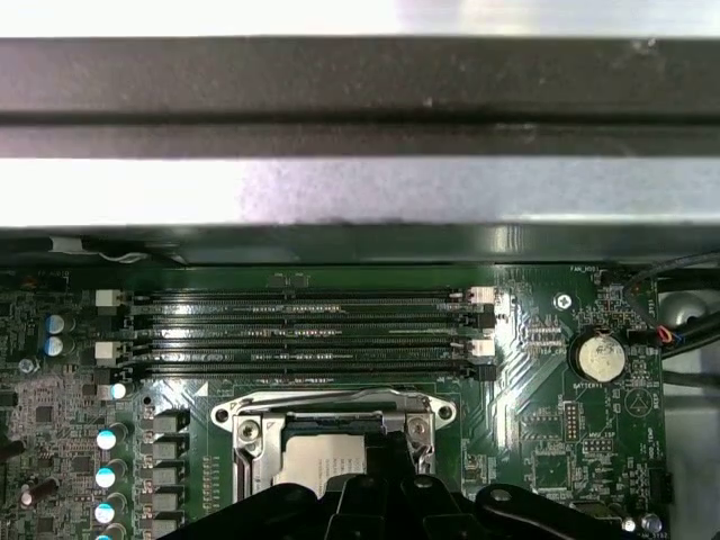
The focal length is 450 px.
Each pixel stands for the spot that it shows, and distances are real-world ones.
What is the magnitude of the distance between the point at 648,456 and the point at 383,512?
156 millimetres

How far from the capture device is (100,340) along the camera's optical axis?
0.17 m

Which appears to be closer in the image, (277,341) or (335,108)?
(335,108)

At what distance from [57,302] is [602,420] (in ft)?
0.79

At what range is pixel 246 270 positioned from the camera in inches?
7.48

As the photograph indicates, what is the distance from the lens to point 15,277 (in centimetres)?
18.5

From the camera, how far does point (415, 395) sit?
184 mm

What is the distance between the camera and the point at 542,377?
0.626ft

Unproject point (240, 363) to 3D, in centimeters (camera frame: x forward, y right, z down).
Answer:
(18.7, -5.1, 3.7)

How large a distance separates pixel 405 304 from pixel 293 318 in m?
0.05

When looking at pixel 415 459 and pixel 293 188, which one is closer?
pixel 293 188

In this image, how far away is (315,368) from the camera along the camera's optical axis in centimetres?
18.7

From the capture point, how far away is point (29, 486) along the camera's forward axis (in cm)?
18.2

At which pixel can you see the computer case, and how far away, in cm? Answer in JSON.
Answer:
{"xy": [361, 191], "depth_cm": 4.4}

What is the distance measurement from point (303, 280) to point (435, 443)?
8.9 cm

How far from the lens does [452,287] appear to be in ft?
0.62

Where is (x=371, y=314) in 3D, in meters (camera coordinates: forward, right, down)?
(0.189, 0.005, 0.016)

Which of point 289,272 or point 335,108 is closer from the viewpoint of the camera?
point 335,108
